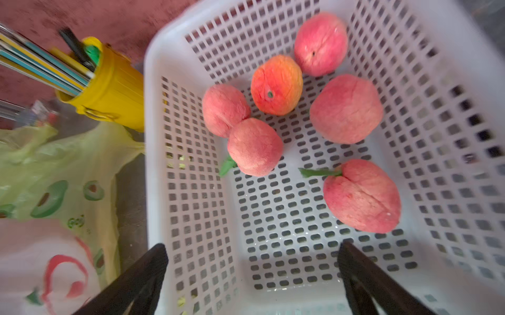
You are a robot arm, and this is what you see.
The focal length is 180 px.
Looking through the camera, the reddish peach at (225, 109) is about twenty-two centimetres away.
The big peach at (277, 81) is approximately six centimetres in width.
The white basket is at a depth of twenty-three centimetres.
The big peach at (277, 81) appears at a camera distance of twenty centimetres.
